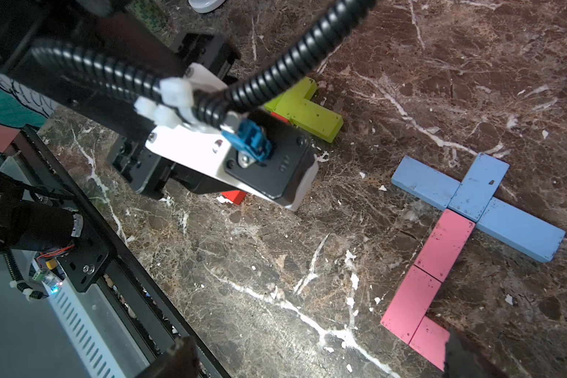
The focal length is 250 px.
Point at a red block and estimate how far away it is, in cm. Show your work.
Pixel: (430, 339)
Opposite edges: (424, 357), (443, 328)
Size in pixels = sqrt((443 - 424)^2 + (357 - 328)^2) = 35 px
True size: about 2.9 cm
Depth = focal length * true size / size in pixels = 250 * 2.9 / 35 = 20.7 cm
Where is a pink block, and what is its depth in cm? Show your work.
Pixel: (452, 231)
Opposite edges: (428, 273), (460, 215)
Size in pixels = sqrt((460 - 428)^2 + (273 - 215)^2) = 66 px
True size: about 6.0 cm
Depth = focal length * true size / size in pixels = 250 * 6.0 / 66 = 22.7 cm
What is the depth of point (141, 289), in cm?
33.6
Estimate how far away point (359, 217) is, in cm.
27.4
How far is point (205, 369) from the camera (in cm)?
28.1
